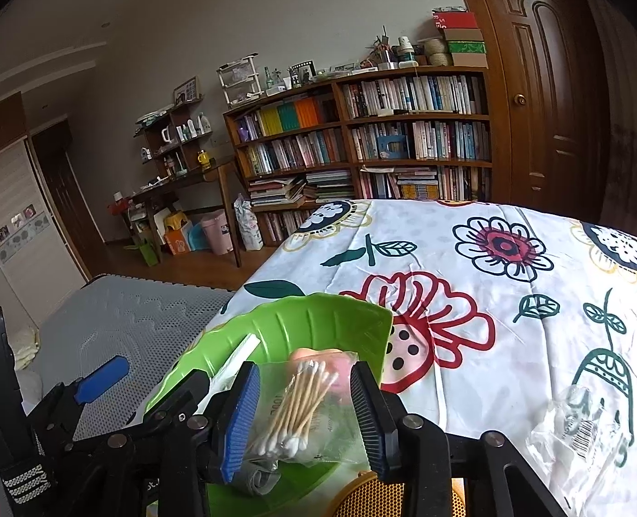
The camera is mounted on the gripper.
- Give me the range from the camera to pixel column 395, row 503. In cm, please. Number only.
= 7.8
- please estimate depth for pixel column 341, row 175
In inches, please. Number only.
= 64.2
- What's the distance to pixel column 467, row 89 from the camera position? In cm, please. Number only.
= 109.5
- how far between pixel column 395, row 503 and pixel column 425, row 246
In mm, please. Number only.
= 327
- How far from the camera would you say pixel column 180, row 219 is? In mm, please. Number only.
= 2464
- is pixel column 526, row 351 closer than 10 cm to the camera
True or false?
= False.
